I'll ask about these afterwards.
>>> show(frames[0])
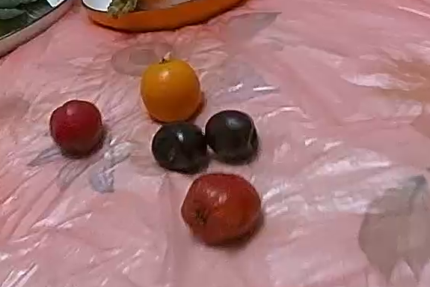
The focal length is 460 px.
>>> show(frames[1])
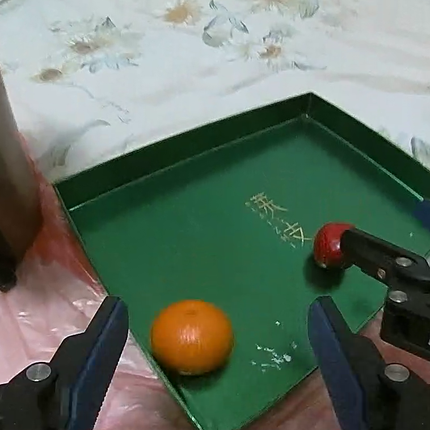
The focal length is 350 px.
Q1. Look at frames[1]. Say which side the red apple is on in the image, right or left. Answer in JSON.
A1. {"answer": "right"}

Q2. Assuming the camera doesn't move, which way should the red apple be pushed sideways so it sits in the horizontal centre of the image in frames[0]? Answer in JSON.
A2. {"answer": "right"}

